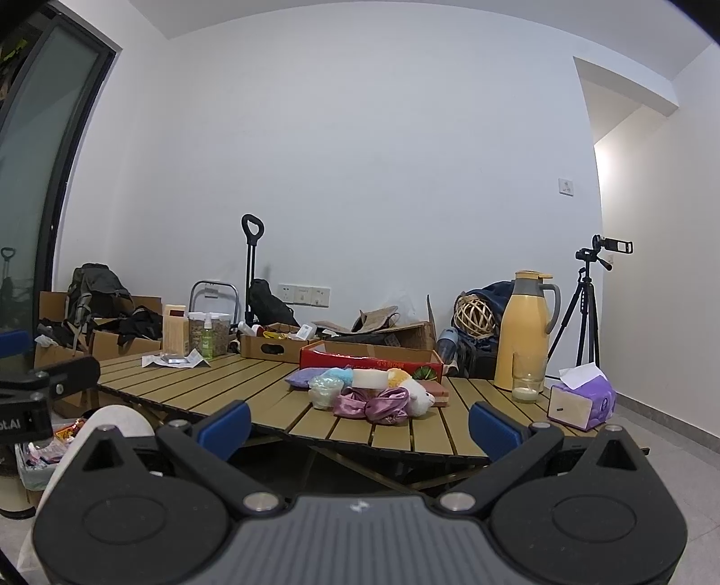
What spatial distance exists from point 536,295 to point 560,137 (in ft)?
4.223

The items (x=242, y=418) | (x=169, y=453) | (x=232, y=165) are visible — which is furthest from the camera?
(x=232, y=165)

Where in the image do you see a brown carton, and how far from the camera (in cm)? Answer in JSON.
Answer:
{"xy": [270, 347], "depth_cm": 95.8}

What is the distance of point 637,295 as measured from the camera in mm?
1964

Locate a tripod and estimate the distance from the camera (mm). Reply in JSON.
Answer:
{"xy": [587, 306], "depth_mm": 1131}

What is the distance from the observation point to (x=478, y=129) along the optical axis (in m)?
1.426

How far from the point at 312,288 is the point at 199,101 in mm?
1464

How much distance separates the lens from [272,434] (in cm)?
44.7

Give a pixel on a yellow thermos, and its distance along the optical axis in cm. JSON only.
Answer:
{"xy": [524, 333], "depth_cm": 75.8}

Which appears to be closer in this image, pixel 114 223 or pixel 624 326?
pixel 114 223

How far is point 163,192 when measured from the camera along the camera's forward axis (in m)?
1.621

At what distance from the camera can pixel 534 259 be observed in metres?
1.431

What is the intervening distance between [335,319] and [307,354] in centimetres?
80.2

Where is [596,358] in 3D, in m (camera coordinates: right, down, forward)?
(1.013, 0.141, 1.180)

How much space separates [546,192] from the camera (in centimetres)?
140.5

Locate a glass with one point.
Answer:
[527,383]

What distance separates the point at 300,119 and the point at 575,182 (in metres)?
1.497

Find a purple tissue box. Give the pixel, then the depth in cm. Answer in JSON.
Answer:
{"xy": [583, 401], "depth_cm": 48.7}

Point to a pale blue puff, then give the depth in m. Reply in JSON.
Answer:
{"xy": [341, 375], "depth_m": 0.609}

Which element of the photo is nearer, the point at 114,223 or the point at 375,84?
the point at 375,84

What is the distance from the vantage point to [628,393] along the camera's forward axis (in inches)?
77.69

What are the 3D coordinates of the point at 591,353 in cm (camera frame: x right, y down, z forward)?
(86.7, 10.6, 104.4)

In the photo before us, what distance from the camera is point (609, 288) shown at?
2348 millimetres
